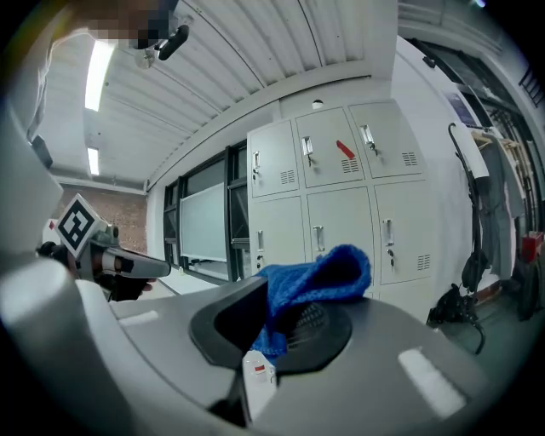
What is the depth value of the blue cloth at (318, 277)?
approx. 7.4 centimetres
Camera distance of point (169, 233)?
approx. 259.8 centimetres
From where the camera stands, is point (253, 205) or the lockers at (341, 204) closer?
the lockers at (341, 204)
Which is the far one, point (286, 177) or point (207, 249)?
point (207, 249)
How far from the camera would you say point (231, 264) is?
approx. 157.4 centimetres
